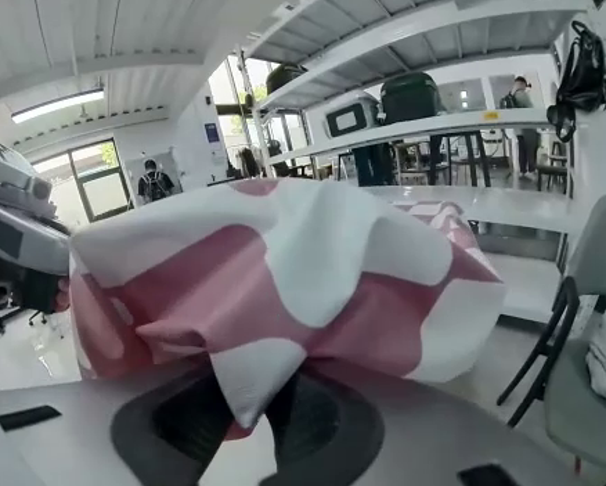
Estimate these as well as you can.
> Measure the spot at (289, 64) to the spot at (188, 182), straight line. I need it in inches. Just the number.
136.5
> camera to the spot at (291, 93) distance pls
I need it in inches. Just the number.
49.5
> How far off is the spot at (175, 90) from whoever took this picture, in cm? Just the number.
277.4
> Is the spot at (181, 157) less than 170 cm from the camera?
No
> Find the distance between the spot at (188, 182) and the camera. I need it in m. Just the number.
3.817
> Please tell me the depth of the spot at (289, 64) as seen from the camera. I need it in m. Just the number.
1.227
